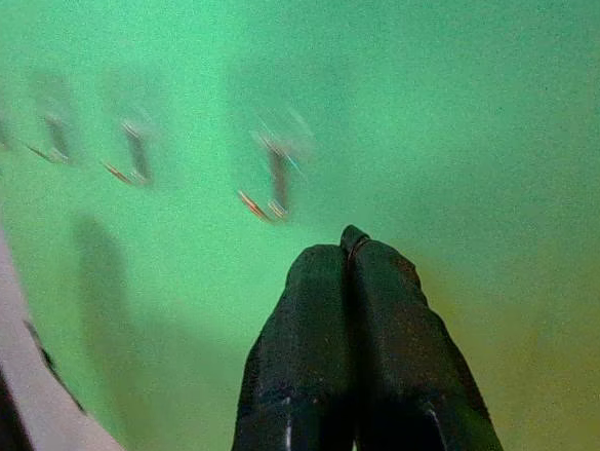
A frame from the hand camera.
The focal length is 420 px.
Q1. farther from camera: the spot at 278,155 or the spot at 585,23?
A1. spot at 278,155

Q2. How far is the spot at 524,214 to the spot at 561,278 in mm?
A2. 17

Q3. Looking at this photo, what's the depth of the spot at 485,277 in mm?
A3. 103

Q4. Along the optical axis, what's the offset from the spot at 546,227 to the spot at 191,34 in mm?
A4. 48

Q5. Camera distance of the spot at 561,278 in mm?
A5. 92

Q6. distance camera the spot at 524,214
Answer in mm.
A6. 92

